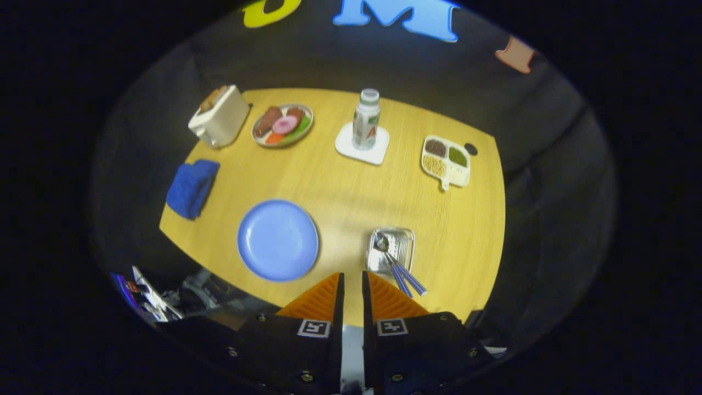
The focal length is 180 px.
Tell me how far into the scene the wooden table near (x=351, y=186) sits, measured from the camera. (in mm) Around 438 mm.
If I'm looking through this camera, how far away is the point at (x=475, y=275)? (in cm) Around 37.0 cm.
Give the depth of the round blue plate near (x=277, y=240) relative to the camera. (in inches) Around 15.1 in.
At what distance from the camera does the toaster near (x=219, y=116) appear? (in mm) Around 357 mm.
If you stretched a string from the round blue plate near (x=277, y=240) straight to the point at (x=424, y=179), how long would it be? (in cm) Around 40.7 cm.
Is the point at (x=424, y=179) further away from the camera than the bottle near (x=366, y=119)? Yes.
